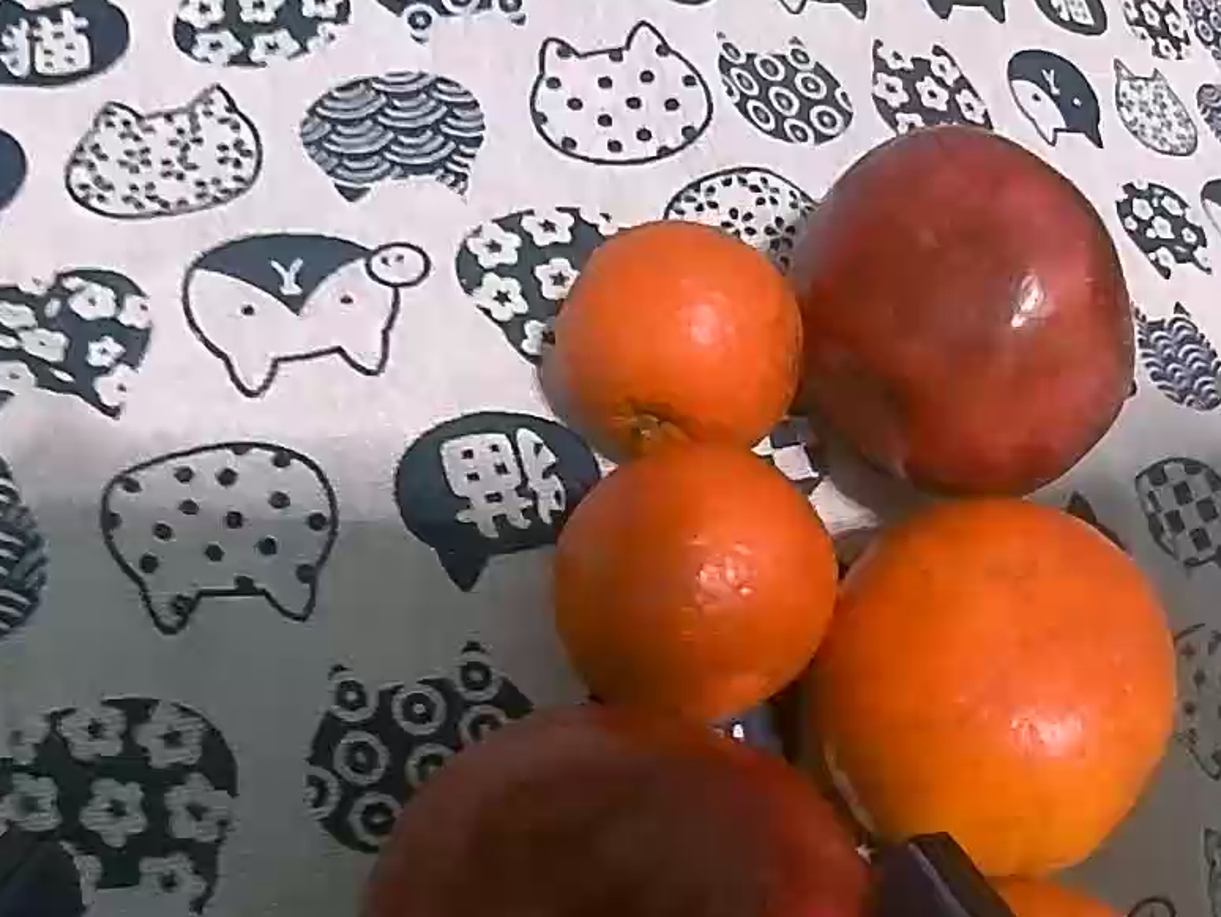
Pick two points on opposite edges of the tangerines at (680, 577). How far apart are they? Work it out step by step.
Real size ≈ 4.5 cm
Edge pixels: (556, 551), (833, 609)
Size in pixels = √((833 − 556)² + (609 − 551)²) = 283 px
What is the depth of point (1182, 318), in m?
0.22
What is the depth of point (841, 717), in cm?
14.4
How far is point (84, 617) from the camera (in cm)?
15.3
